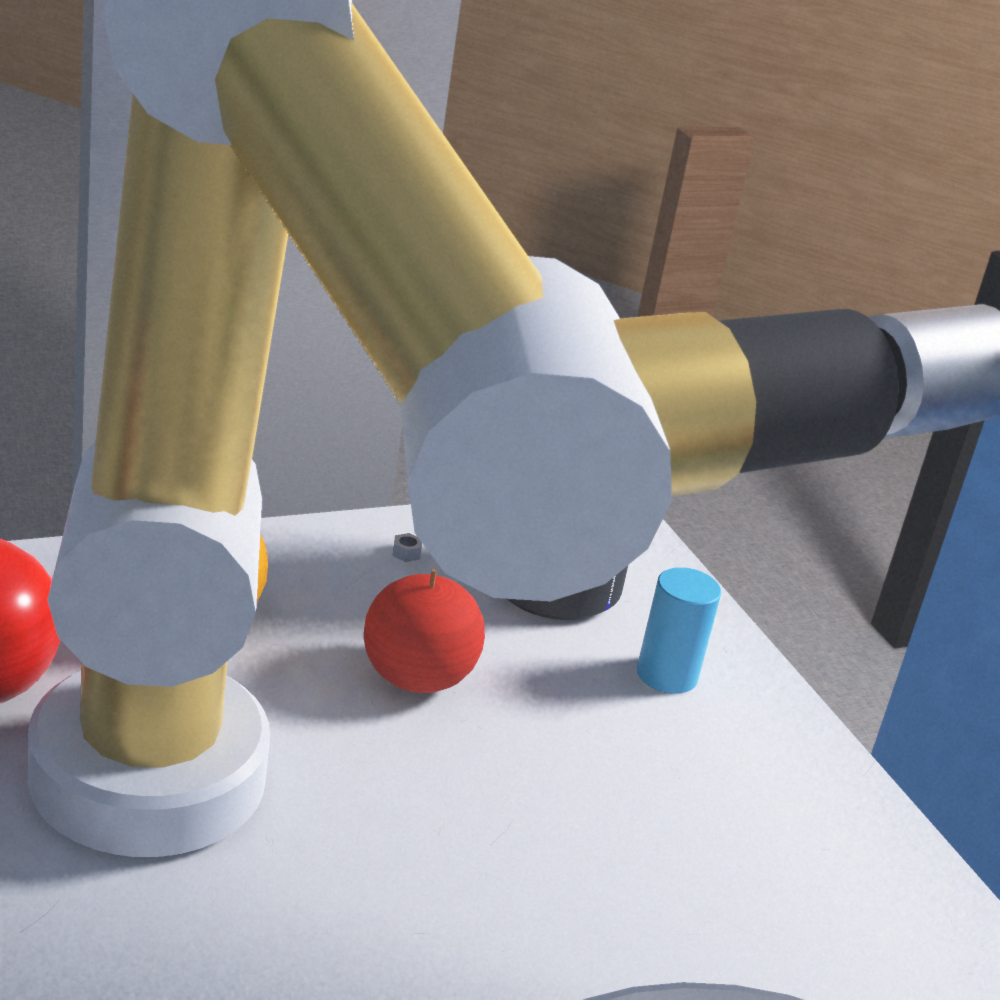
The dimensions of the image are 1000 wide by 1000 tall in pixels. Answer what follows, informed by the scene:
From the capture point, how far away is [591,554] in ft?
1.68

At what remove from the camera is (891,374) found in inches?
22.76

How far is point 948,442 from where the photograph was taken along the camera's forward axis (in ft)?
7.49

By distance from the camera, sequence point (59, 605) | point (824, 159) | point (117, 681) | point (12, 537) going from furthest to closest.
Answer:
1. point (824, 159)
2. point (12, 537)
3. point (117, 681)
4. point (59, 605)

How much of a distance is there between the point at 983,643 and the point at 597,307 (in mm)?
758

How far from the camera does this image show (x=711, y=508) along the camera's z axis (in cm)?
271.3

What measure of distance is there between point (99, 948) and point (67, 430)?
80.16 inches

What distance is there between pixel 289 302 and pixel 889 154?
1441 millimetres

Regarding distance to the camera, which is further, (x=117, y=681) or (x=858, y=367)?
(x=117, y=681)

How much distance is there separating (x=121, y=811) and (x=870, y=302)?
2743 millimetres

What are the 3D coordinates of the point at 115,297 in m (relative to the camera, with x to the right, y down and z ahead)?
(-0.144, -0.076, 0.618)

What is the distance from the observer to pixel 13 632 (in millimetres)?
745

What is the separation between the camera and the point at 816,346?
0.57 meters

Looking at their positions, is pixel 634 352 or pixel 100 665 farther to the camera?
pixel 100 665

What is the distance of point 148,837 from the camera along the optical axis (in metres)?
0.70

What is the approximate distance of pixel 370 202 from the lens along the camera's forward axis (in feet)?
1.72

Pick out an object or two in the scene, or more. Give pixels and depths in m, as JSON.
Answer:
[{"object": "cylinder", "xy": [678, 630], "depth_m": 0.855}]

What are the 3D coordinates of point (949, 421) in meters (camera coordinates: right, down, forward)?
(0.164, -0.029, 0.601)
